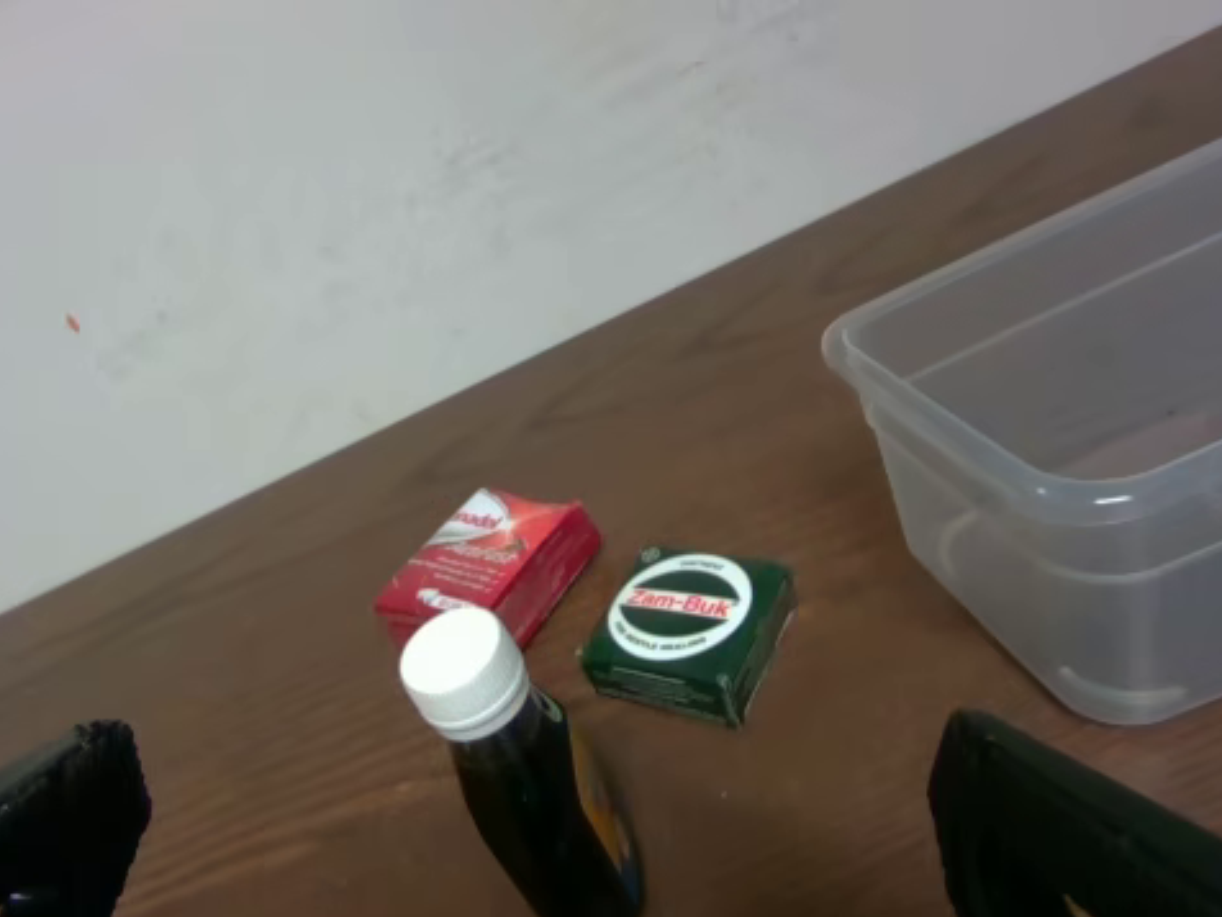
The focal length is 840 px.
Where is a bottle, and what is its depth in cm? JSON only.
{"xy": [542, 807], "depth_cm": 22.1}
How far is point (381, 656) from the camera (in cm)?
41.8
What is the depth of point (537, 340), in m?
0.639
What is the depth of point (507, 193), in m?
0.588
